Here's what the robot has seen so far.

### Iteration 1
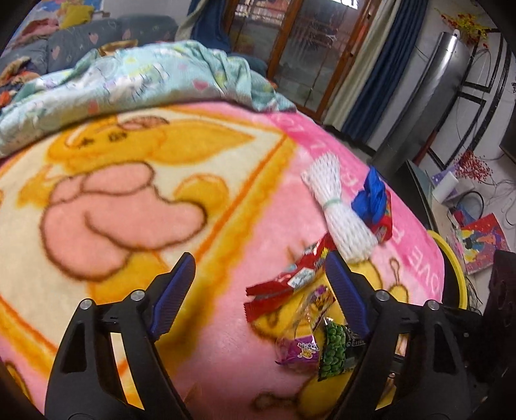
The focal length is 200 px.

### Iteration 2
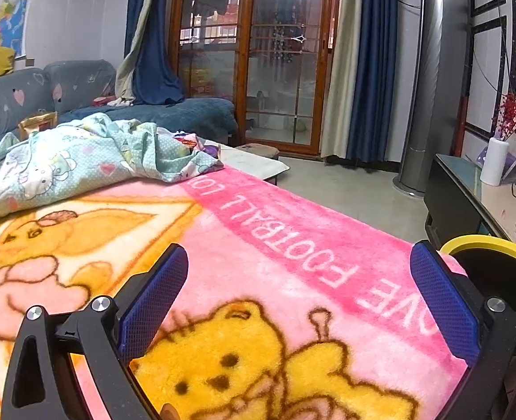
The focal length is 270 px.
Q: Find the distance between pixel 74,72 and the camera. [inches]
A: 82.4
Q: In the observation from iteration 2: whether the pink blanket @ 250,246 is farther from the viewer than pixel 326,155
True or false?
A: False
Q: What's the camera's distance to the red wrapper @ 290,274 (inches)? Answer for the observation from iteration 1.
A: 5.8
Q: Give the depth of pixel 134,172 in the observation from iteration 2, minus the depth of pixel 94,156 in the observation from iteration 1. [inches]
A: 12.2
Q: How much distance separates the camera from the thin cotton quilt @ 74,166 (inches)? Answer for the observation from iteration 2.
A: 17.0
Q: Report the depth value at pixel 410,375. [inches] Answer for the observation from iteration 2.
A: 6.7
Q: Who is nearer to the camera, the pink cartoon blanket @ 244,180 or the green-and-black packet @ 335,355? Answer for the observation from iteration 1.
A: green-and-black packet
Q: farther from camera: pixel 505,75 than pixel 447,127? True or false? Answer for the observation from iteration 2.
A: False
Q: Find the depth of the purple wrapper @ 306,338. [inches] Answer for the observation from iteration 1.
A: 4.5
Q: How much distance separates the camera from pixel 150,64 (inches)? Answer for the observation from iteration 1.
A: 11.0
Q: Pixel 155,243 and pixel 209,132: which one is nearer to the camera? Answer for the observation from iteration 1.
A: pixel 155,243
